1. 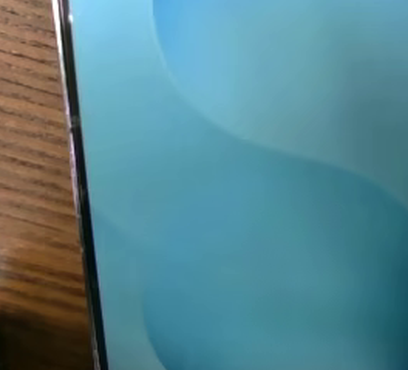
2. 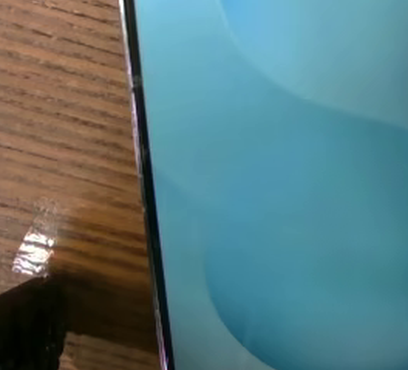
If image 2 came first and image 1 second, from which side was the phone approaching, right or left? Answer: right
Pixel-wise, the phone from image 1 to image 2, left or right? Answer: right
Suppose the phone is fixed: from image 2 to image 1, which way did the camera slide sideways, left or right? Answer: right
